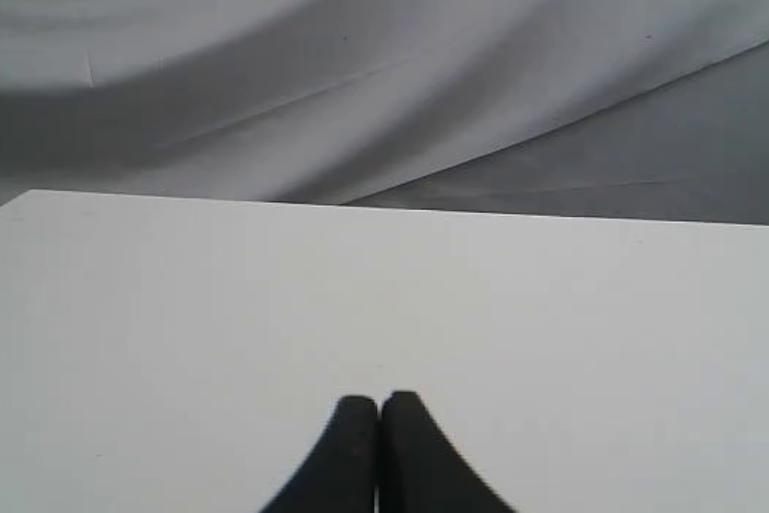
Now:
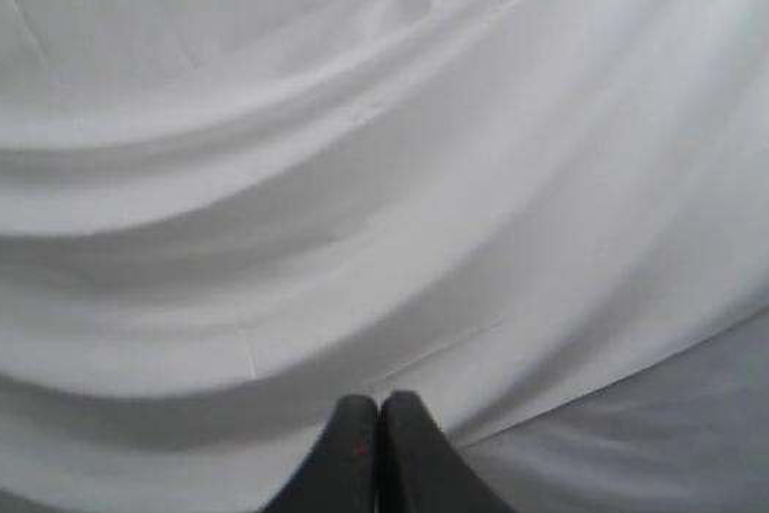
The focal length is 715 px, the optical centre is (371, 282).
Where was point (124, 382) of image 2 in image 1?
out of view
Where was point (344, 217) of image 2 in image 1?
out of view
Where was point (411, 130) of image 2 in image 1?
out of view
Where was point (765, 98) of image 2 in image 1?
out of view
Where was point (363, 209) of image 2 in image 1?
out of view
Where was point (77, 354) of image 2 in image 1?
out of view
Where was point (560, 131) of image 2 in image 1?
out of view
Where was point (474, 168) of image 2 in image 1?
out of view
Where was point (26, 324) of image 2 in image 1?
out of view
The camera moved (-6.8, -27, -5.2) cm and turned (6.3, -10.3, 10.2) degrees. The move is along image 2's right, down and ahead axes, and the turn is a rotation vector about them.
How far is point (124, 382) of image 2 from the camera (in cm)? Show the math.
Match in image 1: out of view, so can't triangulate
Depth by eye ≈ 60.7 cm
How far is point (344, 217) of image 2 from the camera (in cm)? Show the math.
Match in image 1: out of view, so can't triangulate
Depth by eye ≈ 57.1 cm
